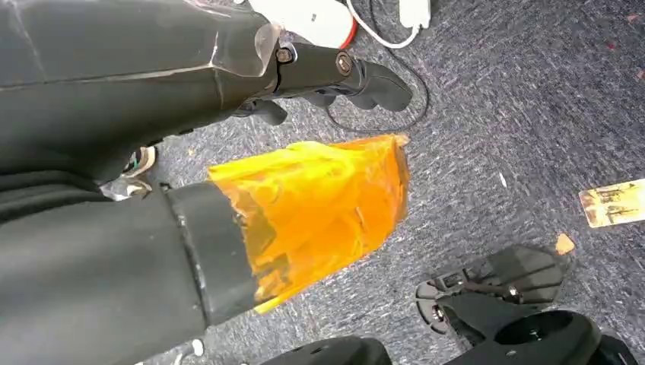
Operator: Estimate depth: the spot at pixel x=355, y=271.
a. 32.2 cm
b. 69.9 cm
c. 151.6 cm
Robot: b
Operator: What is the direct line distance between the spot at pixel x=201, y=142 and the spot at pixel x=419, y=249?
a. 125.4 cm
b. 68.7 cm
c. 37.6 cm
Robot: b
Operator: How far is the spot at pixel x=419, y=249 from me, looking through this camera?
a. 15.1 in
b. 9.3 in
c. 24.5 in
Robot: c
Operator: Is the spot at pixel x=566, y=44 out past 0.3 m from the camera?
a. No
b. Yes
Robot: b
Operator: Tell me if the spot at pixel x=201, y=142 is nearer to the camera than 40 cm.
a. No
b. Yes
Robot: a
